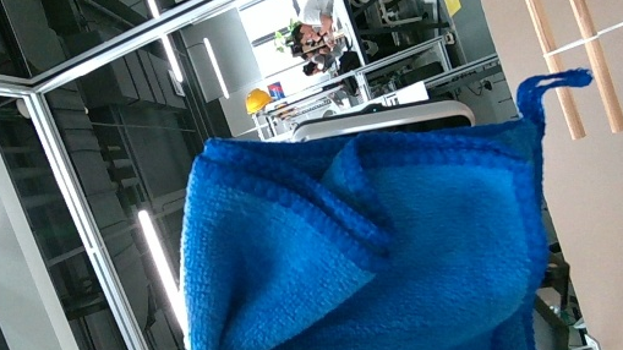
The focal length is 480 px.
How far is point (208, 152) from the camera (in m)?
0.140
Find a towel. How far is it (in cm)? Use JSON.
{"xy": [388, 295], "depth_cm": 15.4}
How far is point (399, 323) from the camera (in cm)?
15.2
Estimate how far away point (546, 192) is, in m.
1.144
